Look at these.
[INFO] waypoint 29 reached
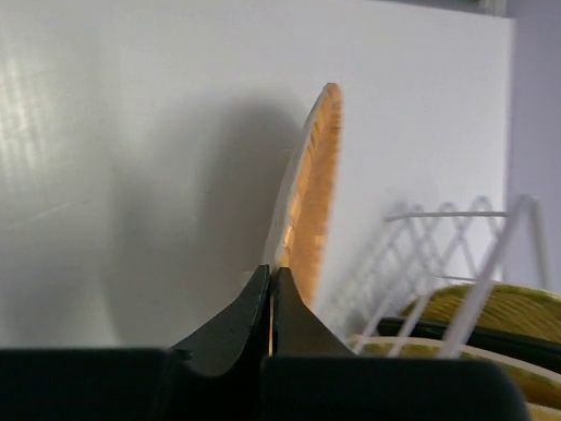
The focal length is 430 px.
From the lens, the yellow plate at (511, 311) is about 12.9 inches away.
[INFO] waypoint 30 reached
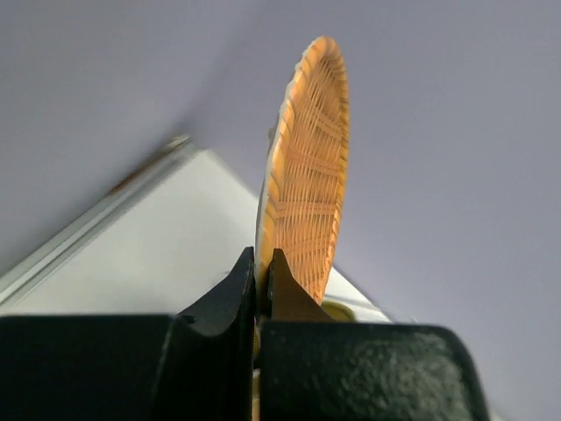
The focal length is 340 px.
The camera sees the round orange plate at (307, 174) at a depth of 7.9 inches.
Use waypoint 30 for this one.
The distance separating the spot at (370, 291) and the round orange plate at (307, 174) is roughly 23.5 inches.
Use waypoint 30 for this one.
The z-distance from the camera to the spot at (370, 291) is 29.0 inches.
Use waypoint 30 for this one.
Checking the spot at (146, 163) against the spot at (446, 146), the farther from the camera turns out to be the spot at (146, 163).
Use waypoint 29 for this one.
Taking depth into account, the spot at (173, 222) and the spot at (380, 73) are 8.6 inches apart.
